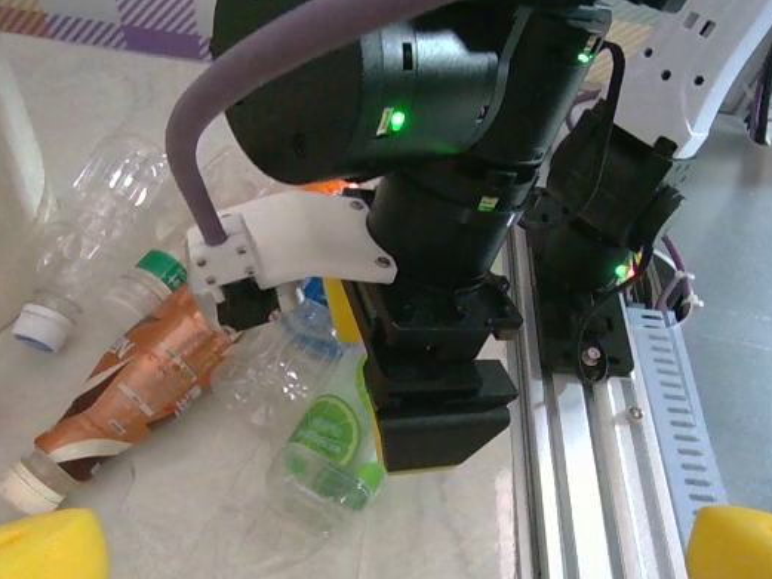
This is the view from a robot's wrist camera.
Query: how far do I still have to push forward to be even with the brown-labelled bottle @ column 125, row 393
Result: 20.5 cm.
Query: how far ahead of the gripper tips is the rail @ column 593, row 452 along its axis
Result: 24.8 cm.
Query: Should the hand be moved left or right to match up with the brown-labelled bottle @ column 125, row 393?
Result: Left.
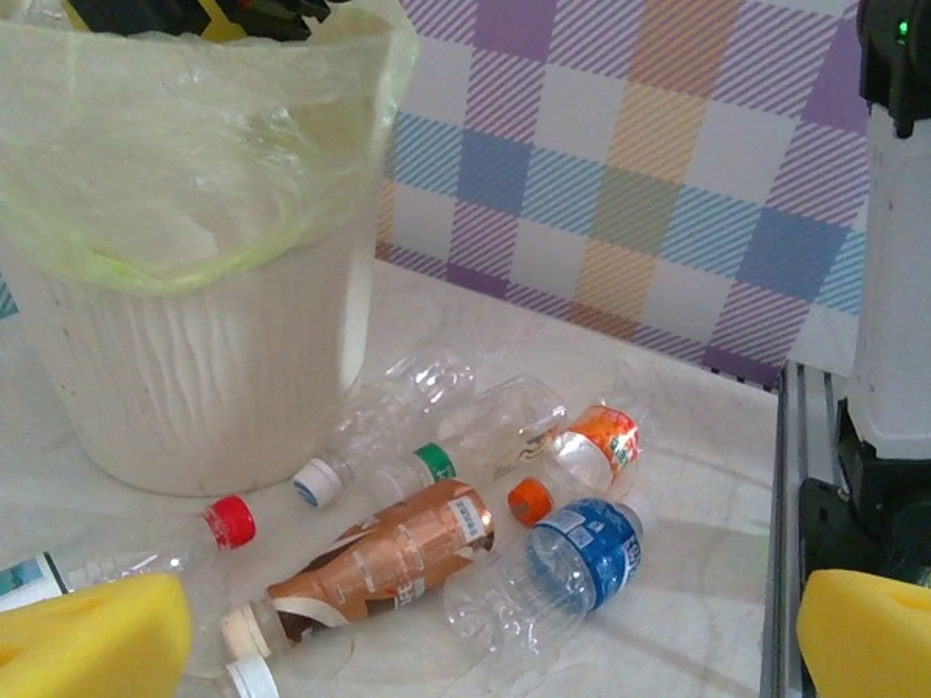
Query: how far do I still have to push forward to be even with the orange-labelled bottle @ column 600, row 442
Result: 32.7 cm.
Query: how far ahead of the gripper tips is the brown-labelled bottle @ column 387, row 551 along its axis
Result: 20.7 cm.
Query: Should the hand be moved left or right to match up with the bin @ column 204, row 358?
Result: Left.
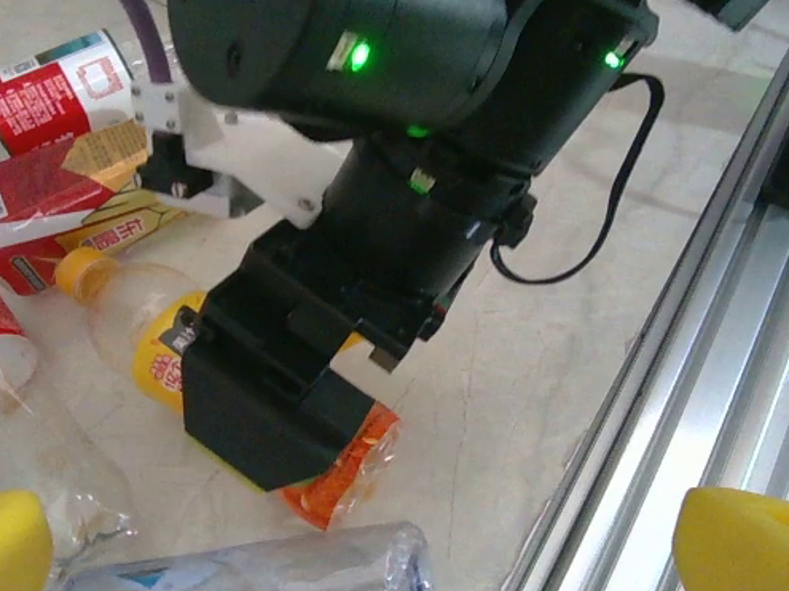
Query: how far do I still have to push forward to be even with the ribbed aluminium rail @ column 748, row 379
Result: 22.3 cm.
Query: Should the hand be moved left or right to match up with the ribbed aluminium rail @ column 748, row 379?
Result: Right.
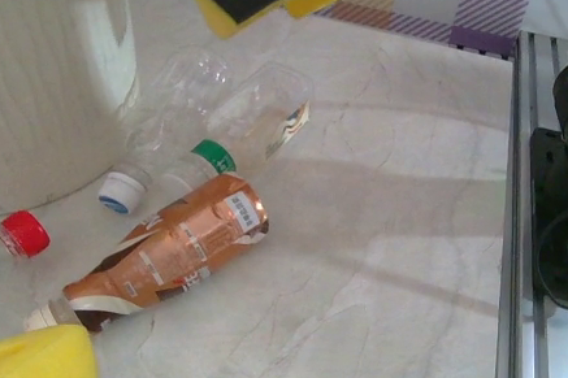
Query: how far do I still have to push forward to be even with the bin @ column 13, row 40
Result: 23.7 cm.
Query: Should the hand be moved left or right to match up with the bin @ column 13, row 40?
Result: Left.
